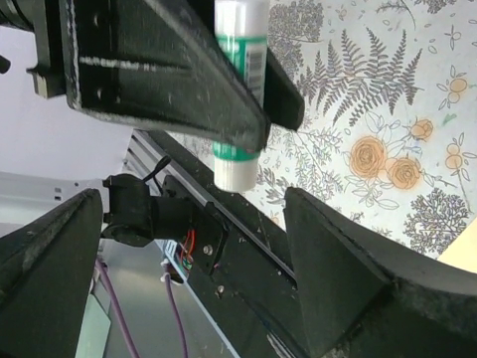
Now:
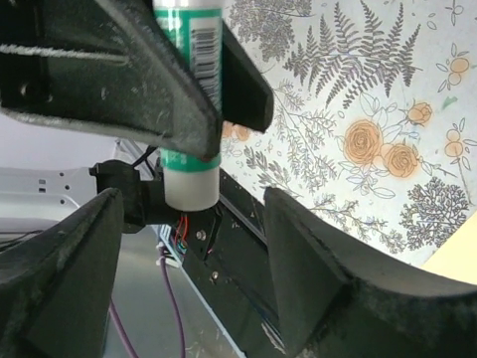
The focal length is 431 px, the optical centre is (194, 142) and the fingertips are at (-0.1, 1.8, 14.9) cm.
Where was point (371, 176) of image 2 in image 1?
[375, 189]
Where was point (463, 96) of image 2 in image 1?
[462, 113]
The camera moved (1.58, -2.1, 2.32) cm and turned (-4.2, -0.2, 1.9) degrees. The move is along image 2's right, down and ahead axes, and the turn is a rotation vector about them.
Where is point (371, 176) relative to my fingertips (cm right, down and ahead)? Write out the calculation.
In image 1: (375, 189)
Lens distortion: small
Corrected for the turn = (375, 189) rotated by (4.2, 0.2, -1.9) degrees = (377, 151)
Parallax in y = 151 − 176 = -25 px
Pixels from centre = 151 − 142 = 9 px
Depth = (focal length × move down − pixels from centre × move ahead) ÷ parallax = (431 × (-2.1) − 9 × 2.32) ÷ (-25) = (-905.1 − 20.88) ÷ (-25) = -925.98 ÷ (-25) = 37.0 cm
Right of the camera = (x − centre x) × depth ÷ focal length = (371 − 194) × 37.0 ÷ 431 = 15.2 cm
Down from the camera = (y − centre y) × depth ÷ focal length = (176 − 142) × 37.0 ÷ 431 = 2.9 cm
From the fingertips = (right, down, depth) − fingertips = (15.2, 2.9, 37.0) − (-0.1, 1.8, 14.9) = (15.3, 1.1, 22.1) cm
If I closed now, would that point be between the fingertips? no
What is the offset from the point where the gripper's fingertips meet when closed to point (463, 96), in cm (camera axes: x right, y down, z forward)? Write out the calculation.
In image 1: (462, 113)
Lens distortion: small
Corrected for the turn = (462, 113) rotated by (4.2, 0.2, -1.9) degrees = (465, 72)
Parallax in y = 72 − 96 = -24 px
Pixels from centre = 72 − 142 = -70 px
Depth = (focal length × move down − pixels from centre × move ahead) ÷ parallax = (431 × (-2.1) − (-70) × 2.32) ÷ (-24) = (-905.1 − (-162.4)) ÷ (-24) = -742.7 ÷ (-24) = 30.9 cm
Right of the camera ≈ 19.5 cm
Down from the camera ≈ -3.3 cm
From the fingertips = (right, down, depth) − fingertips = (19.5, -3.3, 30.9) − (-0.1, 1.8, 14.9) = (19.6, -5.1, 16.0) cm
If I closed now, would that point be between the fingertips? no
